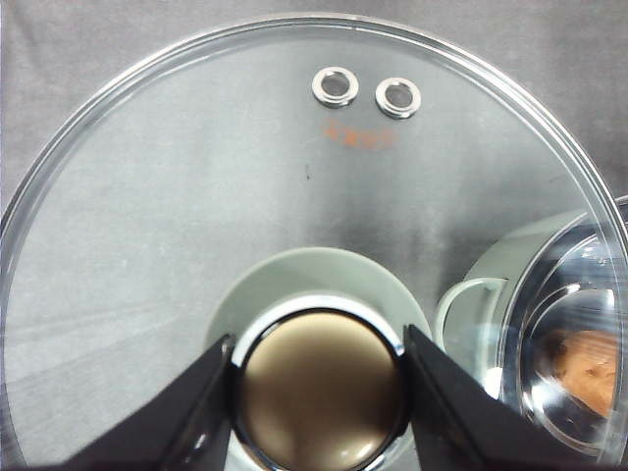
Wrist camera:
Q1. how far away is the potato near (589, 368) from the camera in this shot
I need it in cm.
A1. 31.7 centimetres from the camera.

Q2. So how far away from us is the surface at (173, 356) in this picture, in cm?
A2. Its depth is about 40.7 centimetres.

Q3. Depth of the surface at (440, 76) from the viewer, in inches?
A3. That's 18.0 inches.

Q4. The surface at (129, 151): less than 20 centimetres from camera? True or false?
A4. false

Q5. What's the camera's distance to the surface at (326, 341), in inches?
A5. Maybe 4.0 inches.

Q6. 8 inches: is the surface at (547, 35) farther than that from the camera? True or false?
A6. true

